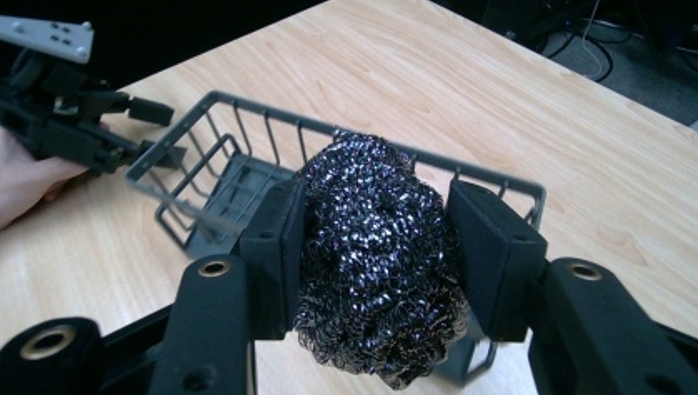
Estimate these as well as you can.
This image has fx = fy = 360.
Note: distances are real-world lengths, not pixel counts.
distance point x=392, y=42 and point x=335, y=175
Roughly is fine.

roughly 406 millimetres

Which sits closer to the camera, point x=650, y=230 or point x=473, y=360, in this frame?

point x=473, y=360

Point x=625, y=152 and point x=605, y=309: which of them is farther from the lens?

point x=625, y=152

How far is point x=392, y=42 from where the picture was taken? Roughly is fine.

roughly 469 millimetres

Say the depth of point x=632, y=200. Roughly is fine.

roughly 308 millimetres

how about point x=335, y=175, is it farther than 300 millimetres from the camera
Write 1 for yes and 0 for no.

0

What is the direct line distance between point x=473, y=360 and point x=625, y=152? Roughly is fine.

roughly 254 millimetres

